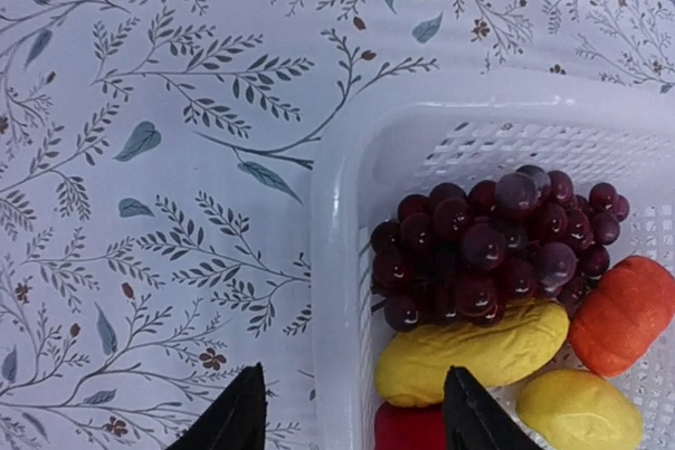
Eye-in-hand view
Query: If each half of the frame held a separate inventory, which half's inventory, right or left, would contain the white perforated basket located at (463, 131)?
Result: right
Query: Starting at the middle of the photo, does the path to the white perforated basket located at (463, 131) head away from or towards the left border?
Result: away from
